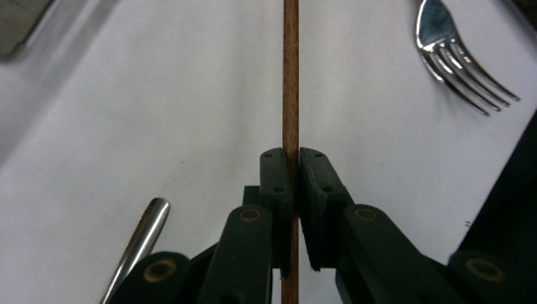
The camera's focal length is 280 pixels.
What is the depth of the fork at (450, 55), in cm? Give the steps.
Actual size ≈ 6.4 cm
Edges: (418, 15), (494, 110)
Apparent size = √((494 - 418)² + (110 - 15)²) = 122 px
Distance from the camera = focal length × actual size / apparent size = 280 × 6.4 / 122 = 14.7 cm
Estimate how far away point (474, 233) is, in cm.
14.3
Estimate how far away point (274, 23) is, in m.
0.138
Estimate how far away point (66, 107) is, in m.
0.131
